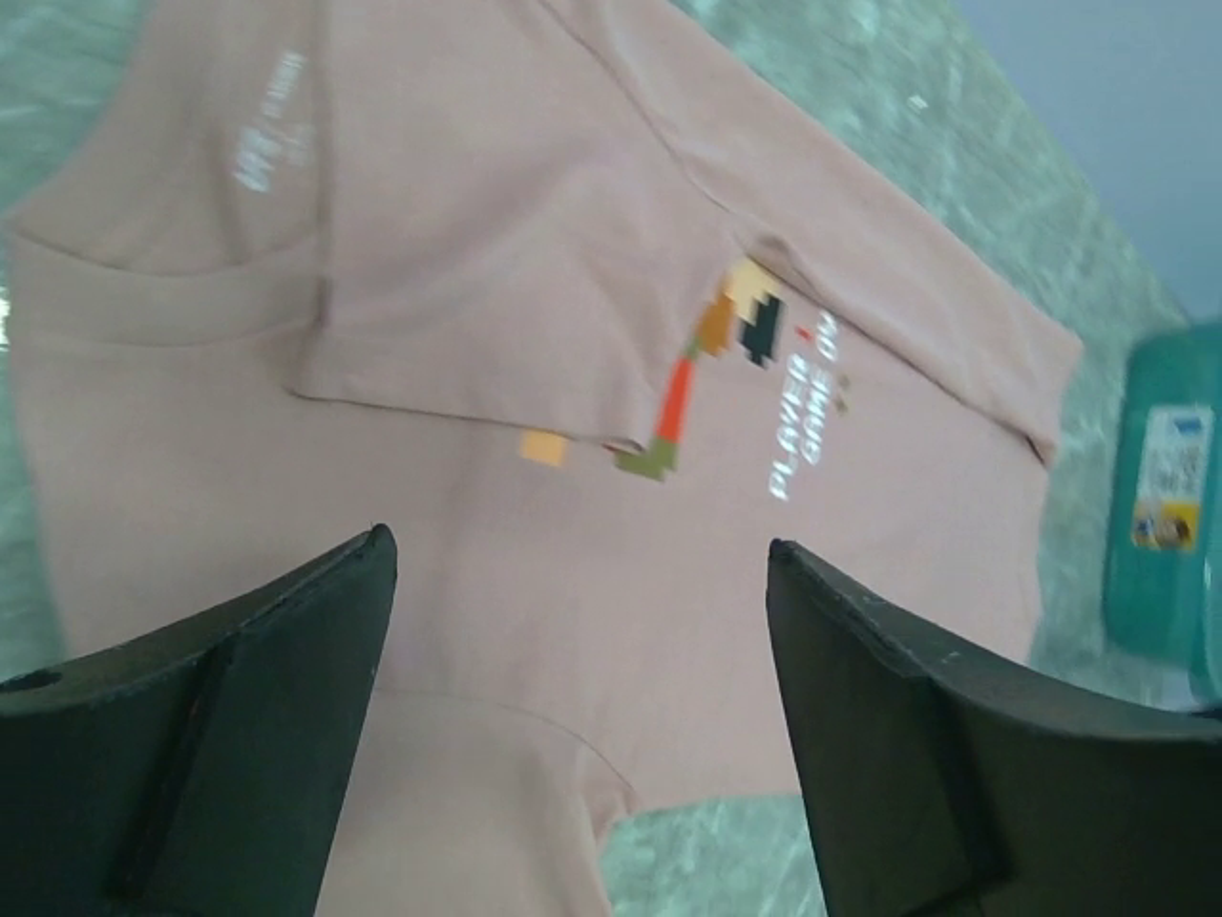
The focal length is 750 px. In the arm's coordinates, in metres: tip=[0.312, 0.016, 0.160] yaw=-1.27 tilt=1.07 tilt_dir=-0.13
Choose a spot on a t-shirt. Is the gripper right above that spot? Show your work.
T-shirt: at (506, 281)
Going straight down, the gripper lands at: (346, 524)
Error right in the image ≈ 0.057 m
Error up in the image ≈ 0.096 m
Image right, in the arm's axes = (cos(yaw), sin(yaw)) = (cos(-1.27), sin(-1.27)) = (0.296, -0.955)
Image up, in the arm's axes = (-sin(yaw), cos(yaw)) = (0.955, 0.296)
Move = error right × image right + error up × image up = 0.057 × (0.296, -0.955) + 0.096 × (0.955, 0.296) = (0.109, -0.026) m
New position = tip + move = (0.312, 0.016) + (0.109, -0.026) = (0.421, -0.010) m
Length of the move = √(0.109² + (-0.026)²) = 0.112 m
Lined up (within 0.02 m)? 0.112 ≥ 0.02, so no
